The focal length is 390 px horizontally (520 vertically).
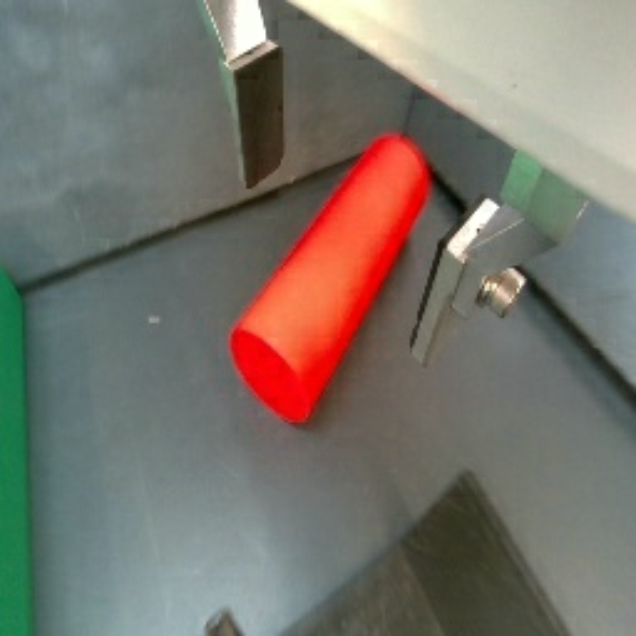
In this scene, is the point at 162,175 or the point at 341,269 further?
the point at 162,175

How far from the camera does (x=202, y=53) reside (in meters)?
0.270

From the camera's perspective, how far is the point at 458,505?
15.8 centimetres

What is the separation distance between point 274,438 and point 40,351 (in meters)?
0.150

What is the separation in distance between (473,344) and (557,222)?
6.21 inches

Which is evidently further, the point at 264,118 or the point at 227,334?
the point at 227,334

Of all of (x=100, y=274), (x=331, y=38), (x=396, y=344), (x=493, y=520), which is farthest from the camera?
(x=331, y=38)

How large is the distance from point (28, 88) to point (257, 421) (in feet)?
0.696

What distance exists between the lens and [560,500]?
19.0 centimetres

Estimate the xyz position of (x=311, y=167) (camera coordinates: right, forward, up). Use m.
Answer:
(0.001, 0.306, 0.090)

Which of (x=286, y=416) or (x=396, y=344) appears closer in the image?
(x=286, y=416)

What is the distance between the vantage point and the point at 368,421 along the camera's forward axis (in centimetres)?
21.1

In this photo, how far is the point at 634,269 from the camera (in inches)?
8.57

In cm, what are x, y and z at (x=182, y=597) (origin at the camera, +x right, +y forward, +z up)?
(-5.6, 16.9, -9.1)

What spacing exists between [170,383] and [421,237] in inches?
7.34

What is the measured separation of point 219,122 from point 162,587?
0.733 ft

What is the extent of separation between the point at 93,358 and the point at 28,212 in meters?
0.087

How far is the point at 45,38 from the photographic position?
0.792 feet

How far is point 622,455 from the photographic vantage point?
202 millimetres

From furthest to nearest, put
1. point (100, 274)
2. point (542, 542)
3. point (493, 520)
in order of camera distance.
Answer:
point (100, 274) → point (542, 542) → point (493, 520)

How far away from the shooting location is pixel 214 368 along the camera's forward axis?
227 mm

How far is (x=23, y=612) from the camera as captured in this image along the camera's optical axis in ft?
0.529

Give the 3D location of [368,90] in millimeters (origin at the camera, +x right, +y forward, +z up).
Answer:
(47, 315, 140)
